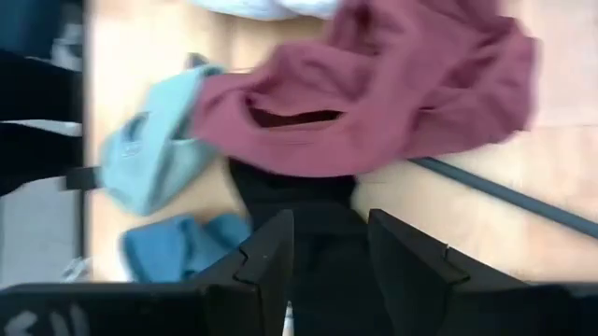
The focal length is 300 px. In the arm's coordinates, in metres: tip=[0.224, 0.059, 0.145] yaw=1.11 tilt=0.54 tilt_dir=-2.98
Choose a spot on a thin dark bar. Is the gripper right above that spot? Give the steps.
Thin dark bar: pixel (505, 190)
Where the gripper would land: (371, 204)
Gap right in the image ≈ 0.097 m
Gap up in the image ≈ 0.011 m
Image right, in the arm's axes = (cos(yaw), sin(yaw)) = (cos(1.11), sin(1.11)) = (0.445, 0.896)
Image up, in the arm's axes = (-sin(yaw), cos(yaw)) = (-0.896, 0.445)
Move = gap right × image right + gap up × image up = 0.097 × (0.445, 0.896) + 0.011 × (-0.896, 0.445) = (0.033, 0.092) m
Goal = tip + move = (0.224, 0.059) + (0.033, 0.092) = (0.257, 0.151) m
Length of the move = √(0.033² + 0.092²) = 0.098 m
Lined up (within 0.02 m)? 0.098 ≥ 0.02, so no
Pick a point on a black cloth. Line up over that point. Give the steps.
Black cloth: pixel (321, 210)
Where the gripper would land: (371, 204)
Gap right in the image ≈ -0.028 m
Gap up in the image ≈ -0.003 m
Image right, in the arm's axes = (cos(yaw), sin(yaw)) = (cos(1.11), sin(1.11)) = (0.445, 0.896)
Image up, in the arm's axes = (-sin(yaw), cos(yaw)) = (-0.896, 0.445)
Move = gap right × image right + gap up × image up = -0.028 × (0.445, 0.896) + (-0.003) × (-0.896, 0.445) = (-0.010, -0.026) m
Goal = tip + move = (0.224, 0.059) + (-0.010, -0.026) = (0.214, 0.033) m
Length of the move = √((-0.010)² + (-0.026)²) = 0.028 m
Already lined up (within 0.02 m)? 0.028 ≥ 0.02, so no
